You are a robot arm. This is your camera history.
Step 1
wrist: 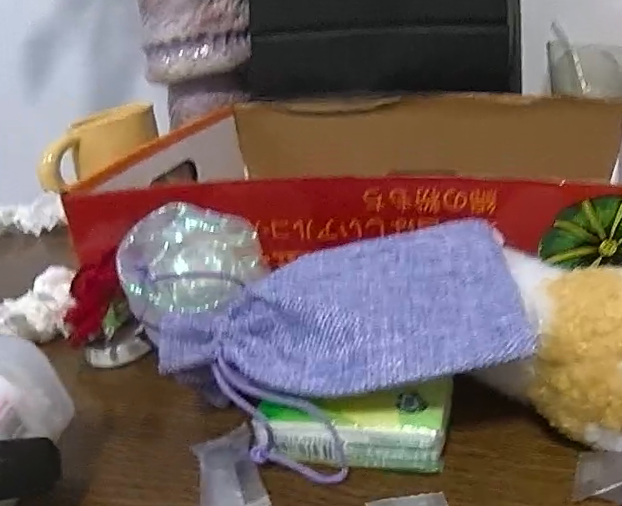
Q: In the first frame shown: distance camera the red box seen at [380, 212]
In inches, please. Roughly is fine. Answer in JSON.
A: {"estimate_in": 11}
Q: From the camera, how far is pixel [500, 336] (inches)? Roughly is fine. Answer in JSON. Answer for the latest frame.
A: {"estimate_in": 7}
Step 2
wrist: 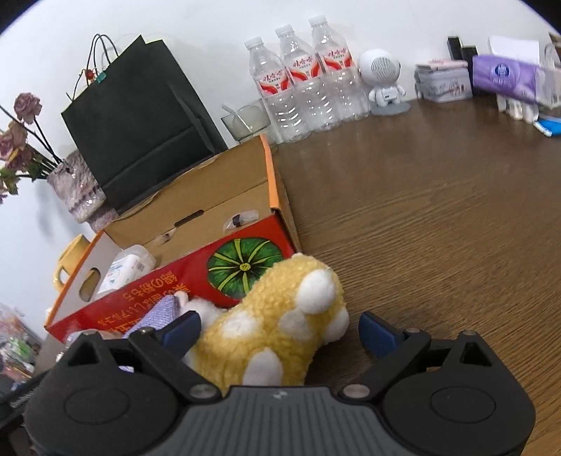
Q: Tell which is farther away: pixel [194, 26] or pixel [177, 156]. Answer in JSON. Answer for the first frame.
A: {"estimate": "pixel [194, 26]"}
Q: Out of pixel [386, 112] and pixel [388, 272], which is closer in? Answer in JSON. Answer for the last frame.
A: {"estimate": "pixel [388, 272]"}
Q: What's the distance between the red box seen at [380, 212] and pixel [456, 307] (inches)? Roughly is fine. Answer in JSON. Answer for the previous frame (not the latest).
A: {"estimate_in": 4}
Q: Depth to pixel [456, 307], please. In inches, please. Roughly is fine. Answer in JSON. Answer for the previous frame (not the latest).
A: {"estimate_in": 8}
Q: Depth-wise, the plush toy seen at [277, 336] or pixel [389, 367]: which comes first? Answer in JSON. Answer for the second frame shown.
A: {"estimate": "pixel [389, 367]"}
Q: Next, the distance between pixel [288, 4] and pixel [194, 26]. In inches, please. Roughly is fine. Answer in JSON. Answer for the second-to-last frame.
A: {"estimate_in": 4}
